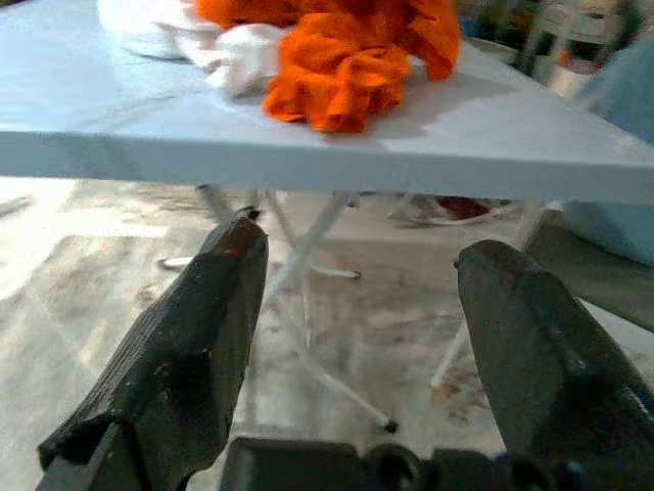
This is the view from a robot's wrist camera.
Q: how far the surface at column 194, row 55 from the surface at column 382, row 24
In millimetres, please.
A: Approximately 187 mm.
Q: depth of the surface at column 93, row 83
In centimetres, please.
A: About 36.0 cm from the camera.
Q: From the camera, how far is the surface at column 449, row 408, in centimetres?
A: Depth: 96.6 cm.
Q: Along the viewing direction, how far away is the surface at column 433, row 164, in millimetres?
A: Roughly 333 mm from the viewpoint.
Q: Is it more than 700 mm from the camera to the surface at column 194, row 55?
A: No
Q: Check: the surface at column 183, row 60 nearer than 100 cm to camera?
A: Yes
